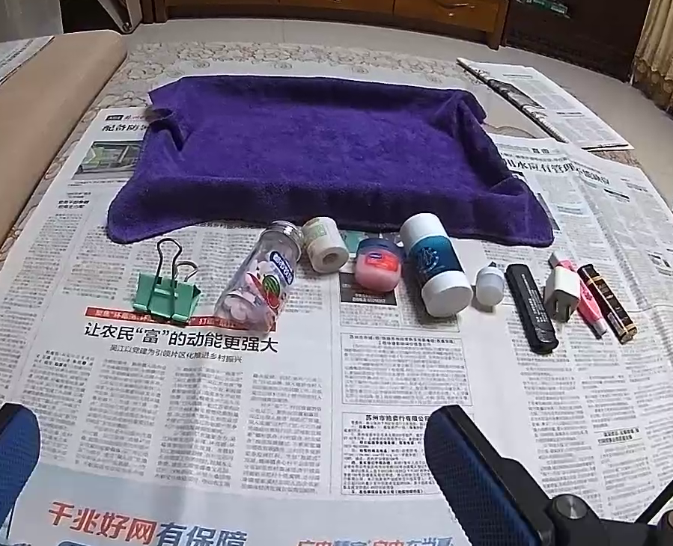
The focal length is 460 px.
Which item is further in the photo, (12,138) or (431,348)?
(12,138)

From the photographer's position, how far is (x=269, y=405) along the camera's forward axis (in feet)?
0.878

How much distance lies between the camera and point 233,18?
1979 mm

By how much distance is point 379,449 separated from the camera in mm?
260

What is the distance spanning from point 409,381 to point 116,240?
0.246m

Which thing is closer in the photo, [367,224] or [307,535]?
[307,535]

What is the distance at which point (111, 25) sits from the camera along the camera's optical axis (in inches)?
72.38

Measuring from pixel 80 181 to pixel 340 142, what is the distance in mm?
265

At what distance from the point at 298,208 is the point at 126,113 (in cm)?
27.7

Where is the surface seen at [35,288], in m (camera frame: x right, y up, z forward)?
(-0.224, -0.011, 0.294)

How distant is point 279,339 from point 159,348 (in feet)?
0.261

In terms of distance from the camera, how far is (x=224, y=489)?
0.747ft

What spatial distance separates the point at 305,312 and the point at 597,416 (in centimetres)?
23.5

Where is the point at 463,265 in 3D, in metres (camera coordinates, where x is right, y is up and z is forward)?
(0.106, 0.007, 0.375)

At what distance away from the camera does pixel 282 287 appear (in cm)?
30.8

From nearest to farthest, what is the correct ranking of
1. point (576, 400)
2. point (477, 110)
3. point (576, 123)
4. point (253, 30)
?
point (576, 400)
point (477, 110)
point (576, 123)
point (253, 30)

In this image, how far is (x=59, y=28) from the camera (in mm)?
1365

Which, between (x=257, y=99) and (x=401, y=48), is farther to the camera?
(x=401, y=48)

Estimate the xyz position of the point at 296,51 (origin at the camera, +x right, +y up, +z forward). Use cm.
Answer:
(-4.8, 34.3, 65.7)

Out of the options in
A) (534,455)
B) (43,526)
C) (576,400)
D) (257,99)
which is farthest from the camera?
(257,99)

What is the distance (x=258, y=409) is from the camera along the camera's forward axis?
0.869ft

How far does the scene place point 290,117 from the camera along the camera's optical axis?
490mm

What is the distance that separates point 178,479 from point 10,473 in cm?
16.6
